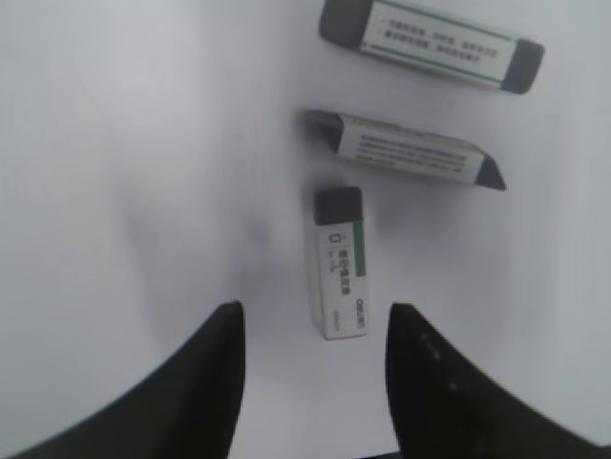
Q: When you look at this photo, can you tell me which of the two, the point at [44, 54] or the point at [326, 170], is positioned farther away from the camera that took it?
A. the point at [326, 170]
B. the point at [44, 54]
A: A.
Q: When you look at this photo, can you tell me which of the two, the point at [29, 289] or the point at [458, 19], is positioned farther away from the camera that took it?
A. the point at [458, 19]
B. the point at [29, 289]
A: B.
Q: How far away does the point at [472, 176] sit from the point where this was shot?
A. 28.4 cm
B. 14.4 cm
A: B.
